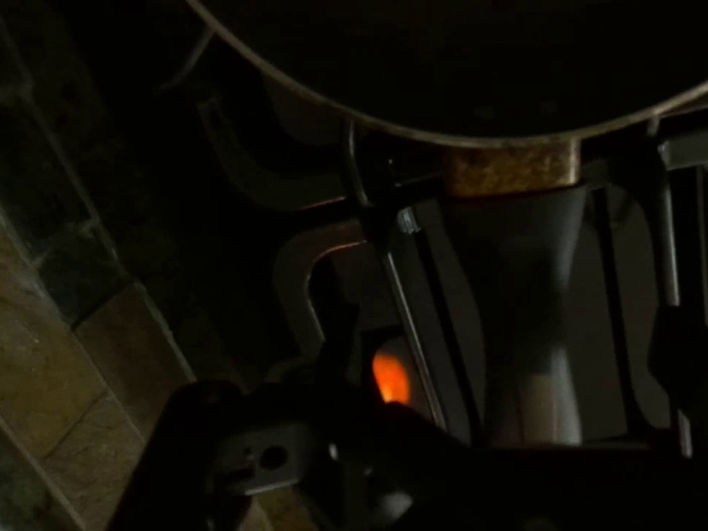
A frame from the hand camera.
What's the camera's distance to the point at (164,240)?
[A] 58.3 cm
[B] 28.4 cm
B
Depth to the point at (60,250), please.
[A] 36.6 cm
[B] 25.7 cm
B
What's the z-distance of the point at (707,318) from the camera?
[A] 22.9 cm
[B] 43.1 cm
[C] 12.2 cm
A
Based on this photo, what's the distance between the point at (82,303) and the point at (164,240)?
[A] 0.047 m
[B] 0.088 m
A
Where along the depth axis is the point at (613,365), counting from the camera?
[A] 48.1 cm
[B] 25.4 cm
B
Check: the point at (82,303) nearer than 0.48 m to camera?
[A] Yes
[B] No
A
